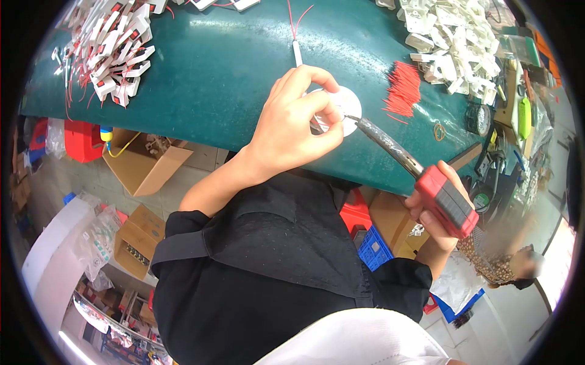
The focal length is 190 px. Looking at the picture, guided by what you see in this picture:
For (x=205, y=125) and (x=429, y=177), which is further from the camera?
(x=205, y=125)

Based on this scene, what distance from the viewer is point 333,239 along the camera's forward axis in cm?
27.4

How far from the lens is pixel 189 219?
249mm

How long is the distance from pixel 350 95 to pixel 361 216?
72.0cm

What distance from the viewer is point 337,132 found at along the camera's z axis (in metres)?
0.19

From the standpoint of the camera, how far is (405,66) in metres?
0.24

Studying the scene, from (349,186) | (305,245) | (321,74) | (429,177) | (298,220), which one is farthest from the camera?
(349,186)

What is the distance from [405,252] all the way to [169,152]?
1139 mm

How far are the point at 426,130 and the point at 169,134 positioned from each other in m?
0.48

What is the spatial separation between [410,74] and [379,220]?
0.99 m

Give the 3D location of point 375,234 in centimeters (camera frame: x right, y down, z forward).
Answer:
(49.3, 31.8, 105.8)

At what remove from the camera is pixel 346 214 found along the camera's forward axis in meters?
0.84

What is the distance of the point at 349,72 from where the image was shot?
0.817 ft

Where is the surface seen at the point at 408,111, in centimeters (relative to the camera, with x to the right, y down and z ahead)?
(20.7, -13.2, 27.8)

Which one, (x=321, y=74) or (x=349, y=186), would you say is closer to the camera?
(x=321, y=74)

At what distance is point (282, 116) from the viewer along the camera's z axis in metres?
0.16

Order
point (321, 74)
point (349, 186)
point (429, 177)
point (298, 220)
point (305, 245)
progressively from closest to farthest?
point (429, 177)
point (321, 74)
point (305, 245)
point (298, 220)
point (349, 186)

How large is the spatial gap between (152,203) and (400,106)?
143.5 cm

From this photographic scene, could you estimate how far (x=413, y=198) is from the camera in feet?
0.60

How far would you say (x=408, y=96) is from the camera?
26.1 cm

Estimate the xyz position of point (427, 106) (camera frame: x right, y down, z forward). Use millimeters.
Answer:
(261, -153, 279)

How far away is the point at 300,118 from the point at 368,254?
112.9cm

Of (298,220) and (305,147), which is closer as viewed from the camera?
(305,147)
